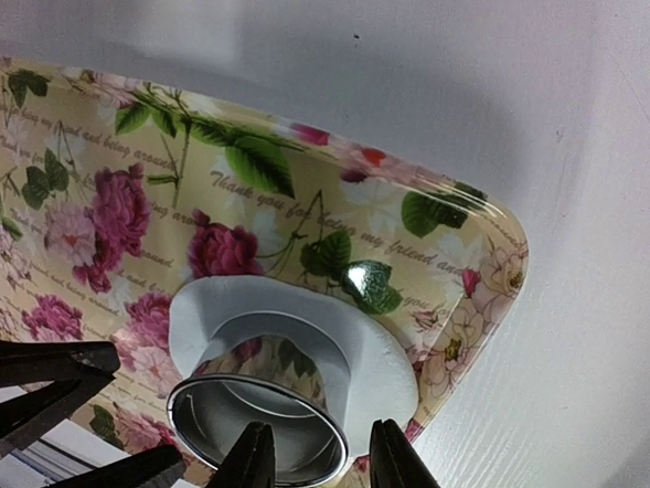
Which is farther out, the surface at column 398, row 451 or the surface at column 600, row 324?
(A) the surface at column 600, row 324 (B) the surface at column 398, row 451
A
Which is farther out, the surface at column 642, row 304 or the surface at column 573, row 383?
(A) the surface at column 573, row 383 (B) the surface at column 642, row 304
A
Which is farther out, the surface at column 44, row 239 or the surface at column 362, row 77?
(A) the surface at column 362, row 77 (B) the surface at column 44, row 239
B
